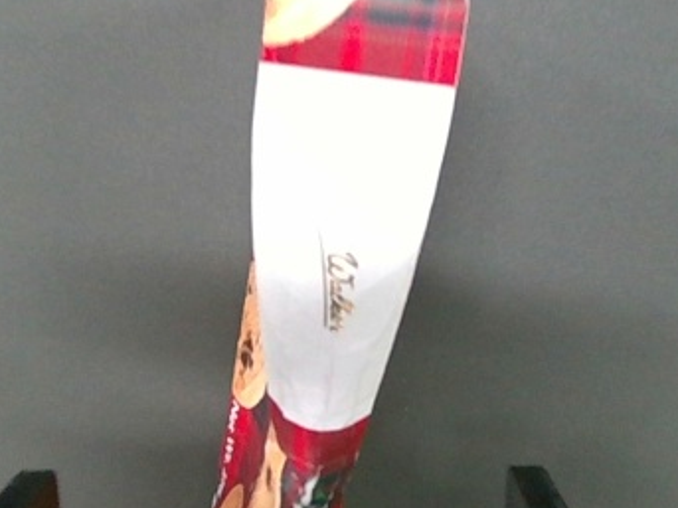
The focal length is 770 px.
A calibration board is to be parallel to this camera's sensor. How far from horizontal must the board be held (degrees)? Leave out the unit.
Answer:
16
